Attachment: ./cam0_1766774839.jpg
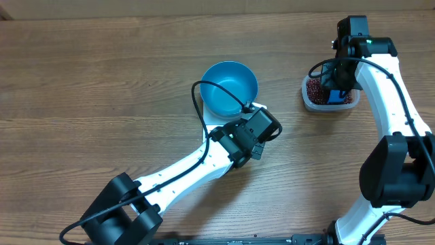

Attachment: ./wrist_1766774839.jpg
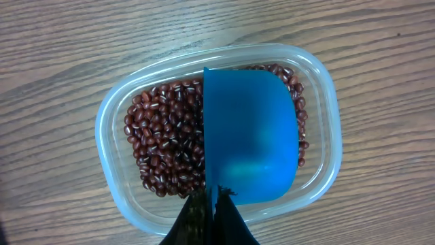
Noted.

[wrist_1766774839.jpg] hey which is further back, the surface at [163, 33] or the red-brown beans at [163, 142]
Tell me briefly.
The surface at [163, 33], by depth.
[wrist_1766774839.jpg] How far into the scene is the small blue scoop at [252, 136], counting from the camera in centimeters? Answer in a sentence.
It's 10.6cm away.
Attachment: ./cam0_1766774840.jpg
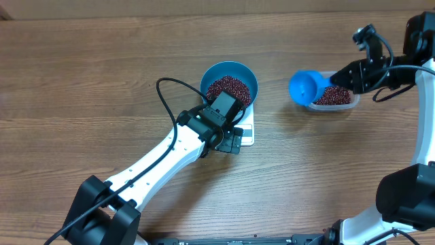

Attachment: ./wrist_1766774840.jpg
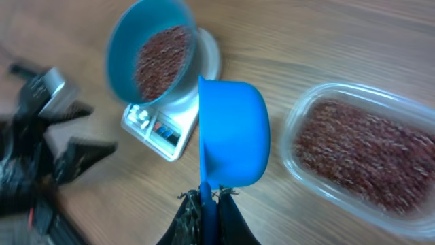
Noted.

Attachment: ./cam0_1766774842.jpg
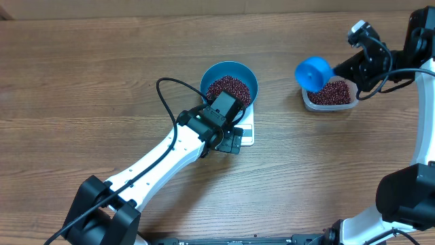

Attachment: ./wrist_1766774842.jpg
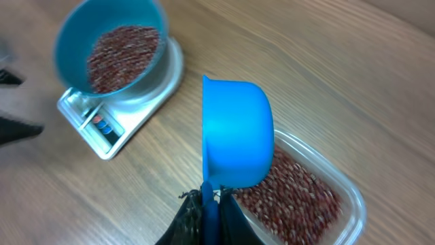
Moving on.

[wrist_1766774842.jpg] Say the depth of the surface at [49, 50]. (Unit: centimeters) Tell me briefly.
Roughly 45.2cm from the viewpoint.
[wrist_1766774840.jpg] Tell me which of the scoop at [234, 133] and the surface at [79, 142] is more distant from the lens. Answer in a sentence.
The surface at [79, 142] is further.
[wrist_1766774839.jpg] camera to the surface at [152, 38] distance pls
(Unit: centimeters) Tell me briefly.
Approximately 19.8cm.
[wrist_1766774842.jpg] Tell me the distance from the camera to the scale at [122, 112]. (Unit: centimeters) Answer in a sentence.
I'd say 36.1cm.
